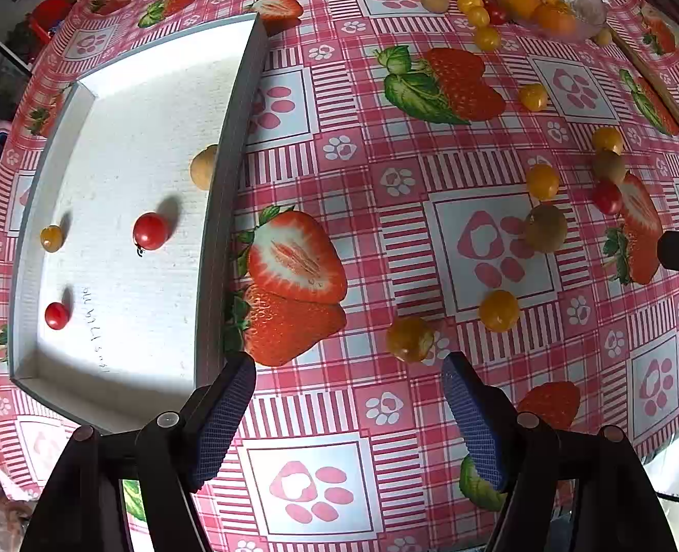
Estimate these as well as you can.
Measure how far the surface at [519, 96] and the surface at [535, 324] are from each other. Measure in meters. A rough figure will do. 0.16
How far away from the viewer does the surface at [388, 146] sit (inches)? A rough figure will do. 7
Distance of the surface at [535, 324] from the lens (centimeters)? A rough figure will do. 16
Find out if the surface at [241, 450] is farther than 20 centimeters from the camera no
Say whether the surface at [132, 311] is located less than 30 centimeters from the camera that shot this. yes
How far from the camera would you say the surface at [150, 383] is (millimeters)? 166
